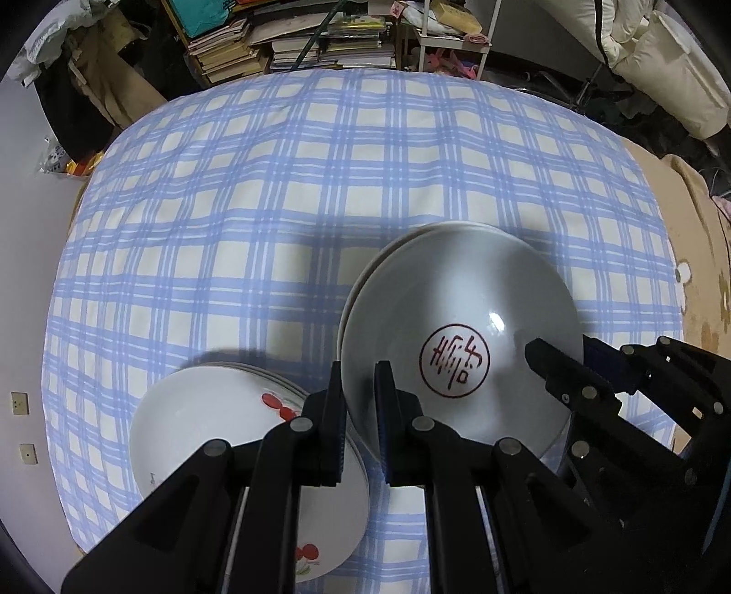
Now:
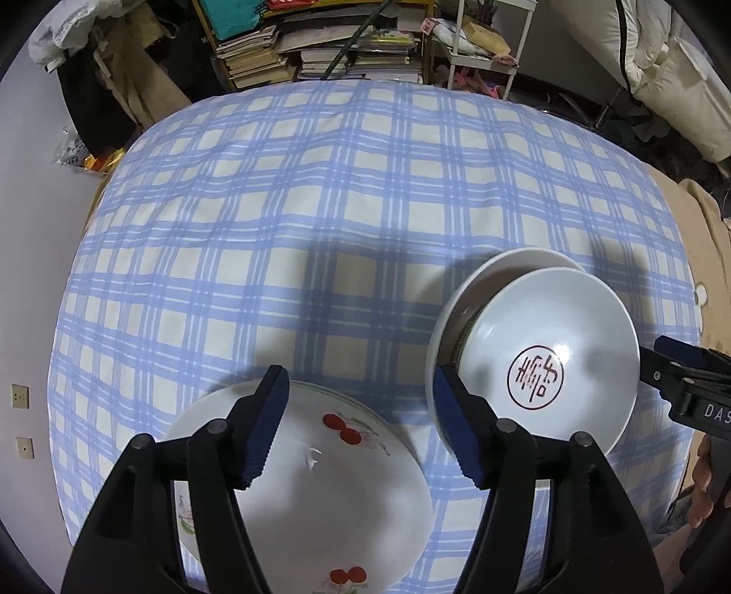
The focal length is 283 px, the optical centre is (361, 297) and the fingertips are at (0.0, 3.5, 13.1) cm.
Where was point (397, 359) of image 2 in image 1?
[331, 341]
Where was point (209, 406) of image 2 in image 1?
[163, 390]
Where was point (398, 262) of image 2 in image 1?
[332, 247]
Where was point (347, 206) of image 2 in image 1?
[286, 196]
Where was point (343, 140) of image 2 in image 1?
[286, 133]
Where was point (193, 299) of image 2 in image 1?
[157, 294]
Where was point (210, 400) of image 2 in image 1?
[164, 384]
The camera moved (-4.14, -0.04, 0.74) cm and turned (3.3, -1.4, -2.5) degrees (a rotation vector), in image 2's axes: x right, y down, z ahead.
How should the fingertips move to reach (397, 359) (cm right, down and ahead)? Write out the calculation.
Same point in image 1: (331, 341)
Lens distortion: small
Corrected for the turn = (331, 341) rotated by (-3.3, 1.4, 2.5) degrees = (335, 357)
Parallax in x = 335 − 397 = -62 px
Pixels from centre = 335 − 361 = -26 px
Depth = (focal length × move right − pixels from centre × move ahead) ÷ parallax = (283 × (-4.14) − (-26) × 0.74) ÷ (-62) = (-1171.62 − (-19.24)) ÷ (-62) = -1152.38 ÷ (-62) = 18.6 cm
Right of the camera ≈ 2.4 cm
Down from the camera ≈ 4.2 cm
Offset = (right, down, depth) − fingertips = (2.4, 4.2, 18.6) − (0.0, 3.5, 13.1) = (2.4, 0.7, 5.5) cm
Between the fingers? no
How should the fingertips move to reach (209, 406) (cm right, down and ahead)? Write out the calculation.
Same point in image 1: (163, 390)
Lens distortion: too large to triangulate
Depth ≈ 14.5 cm
Right of the camera ≈ -9.3 cm
Down from the camera ≈ 6.7 cm
Offset = (right, down, depth) − fingertips = (-9.3, 6.7, 14.5) − (0.0, 3.5, 13.1) = (-9.3, 3.2, 1.4) cm
Between the fingers? no
